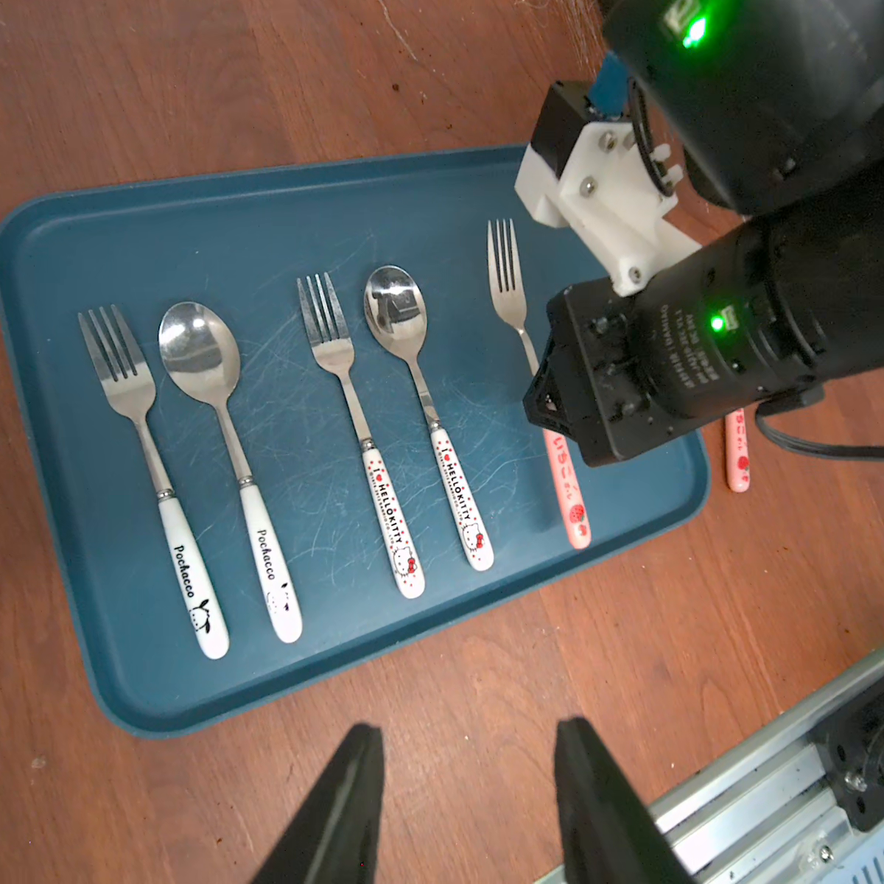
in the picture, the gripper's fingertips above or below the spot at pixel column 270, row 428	below
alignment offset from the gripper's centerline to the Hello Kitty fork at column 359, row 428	6.7 centimeters to the left, 3.2 centimeters down
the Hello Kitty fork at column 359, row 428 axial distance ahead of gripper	19.8 centimeters
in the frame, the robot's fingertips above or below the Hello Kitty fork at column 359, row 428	below
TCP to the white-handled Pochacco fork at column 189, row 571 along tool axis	13.1 centimeters
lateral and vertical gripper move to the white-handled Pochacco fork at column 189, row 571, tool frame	14.2 centimeters to the left, 7.4 centimeters down
